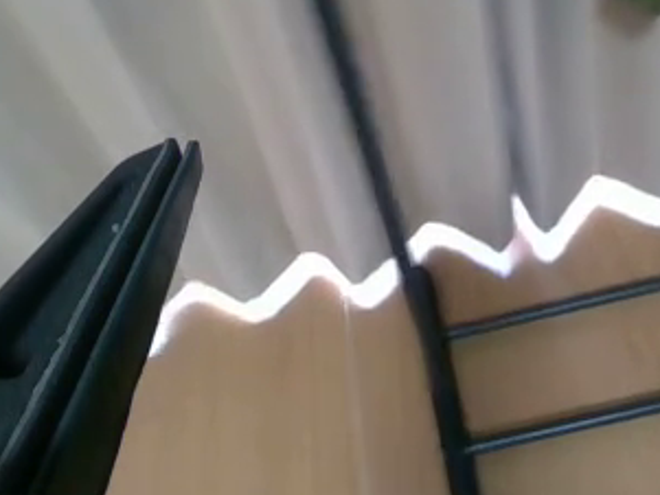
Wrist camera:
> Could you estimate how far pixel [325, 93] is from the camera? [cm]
81.0
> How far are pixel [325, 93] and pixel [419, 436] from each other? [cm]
44.5
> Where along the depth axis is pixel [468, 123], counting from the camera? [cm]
86.1
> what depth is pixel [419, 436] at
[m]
0.919
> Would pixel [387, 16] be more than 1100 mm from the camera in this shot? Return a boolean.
false
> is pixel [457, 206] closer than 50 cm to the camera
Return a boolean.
false
